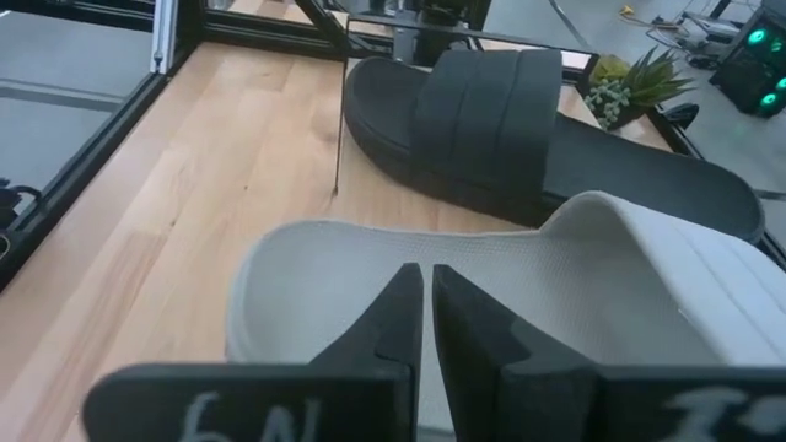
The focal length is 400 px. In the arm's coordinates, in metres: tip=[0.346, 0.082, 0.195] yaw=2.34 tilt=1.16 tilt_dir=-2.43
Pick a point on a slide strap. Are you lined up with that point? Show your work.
Slide strap: at (484, 114)
Spot straight below the gripper: below the image
Gap right in the image ≈ 0.037 m
Gap up in the image ≈ 0.114 m
Image right, in the arm's axes = (cos(yaw), sin(yaw)) = (cos(2.34), sin(2.34)) = (-0.696, 0.718)
Image up, in the arm's axes = (-sin(yaw), cos(yaw)) = (-0.718, -0.696)
Move = gap right × image right + gap up × image up = 0.037 × (-0.696, 0.718) + 0.114 × (-0.718, -0.696) = (-0.108, -0.053) m
Target = tip + move = (0.346, 0.082) + (-0.108, -0.053) = (0.238, 0.029) m
Length of the move = √((-0.108)² + (-0.053)²) = 0.120 m
Lined up (within 0.02 m)? 0.120 ≥ 0.02, so no
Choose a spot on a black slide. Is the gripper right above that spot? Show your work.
Black slide: at (459, 128)
Spot straight below the gripper: below the image
Gap right in the image ≈ 0.026 m
Gap up in the image ≈ 0.110 m
Image right, in the arm's axes = (cos(yaw), sin(yaw)) = (cos(2.34), sin(2.34)) = (-0.696, 0.718)
Image up, in the arm's axes = (-sin(yaw), cos(yaw)) = (-0.718, -0.696)
Move = gap right × image right + gap up × image up = 0.026 × (-0.696, 0.718) + 0.110 × (-0.718, -0.696) = (-0.097, -0.058) m
Target = tip + move = (0.346, 0.082) + (-0.097, -0.058) = (0.249, 0.024) m
Length of the move = √((-0.097)² + (-0.058)²) = 0.113 m
Lined up (within 0.02 m)? 0.113 ≥ 0.02, so no
